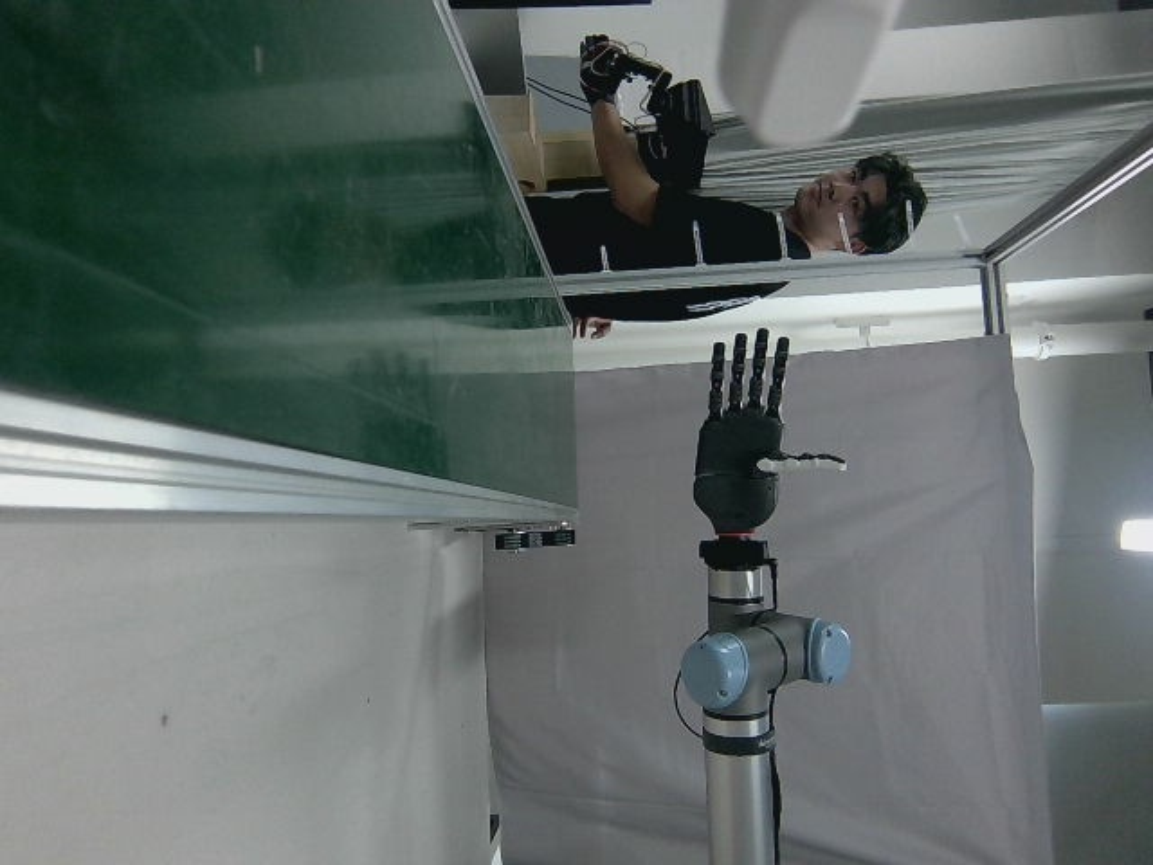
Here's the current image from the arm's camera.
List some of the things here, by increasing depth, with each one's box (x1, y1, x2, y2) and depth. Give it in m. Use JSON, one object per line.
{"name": "aluminum frame", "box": [557, 123, 1153, 335], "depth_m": 1.029}
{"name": "white curtain", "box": [485, 337, 1052, 865], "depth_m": 1.376}

